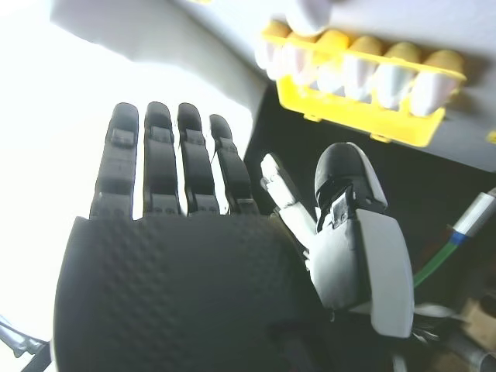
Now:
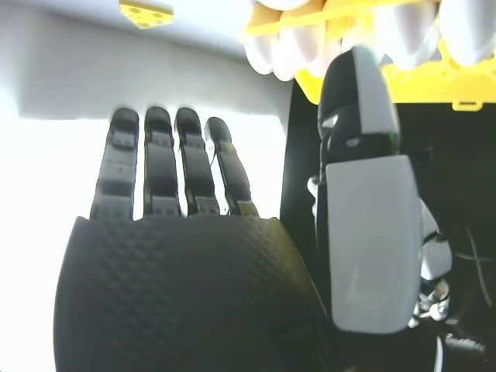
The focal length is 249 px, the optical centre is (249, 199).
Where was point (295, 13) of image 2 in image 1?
[299, 38]
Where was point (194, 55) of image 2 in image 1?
[202, 33]
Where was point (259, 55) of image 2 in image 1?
[266, 55]
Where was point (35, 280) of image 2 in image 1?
[8, 173]
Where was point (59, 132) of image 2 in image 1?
[77, 48]
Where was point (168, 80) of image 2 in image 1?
[176, 45]
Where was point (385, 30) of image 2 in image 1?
[347, 70]
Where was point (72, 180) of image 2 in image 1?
[73, 94]
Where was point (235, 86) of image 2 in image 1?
[224, 72]
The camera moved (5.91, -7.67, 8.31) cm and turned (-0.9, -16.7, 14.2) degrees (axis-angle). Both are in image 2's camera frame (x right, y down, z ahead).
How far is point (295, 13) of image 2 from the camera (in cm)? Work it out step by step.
Match in image 1: (299, 38)
Lens distortion: too large to triangulate
Depth: about 21.0 cm
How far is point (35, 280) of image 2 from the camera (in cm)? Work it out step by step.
Match in image 1: (8, 173)
Lens distortion: too large to triangulate
Depth: about 30.1 cm
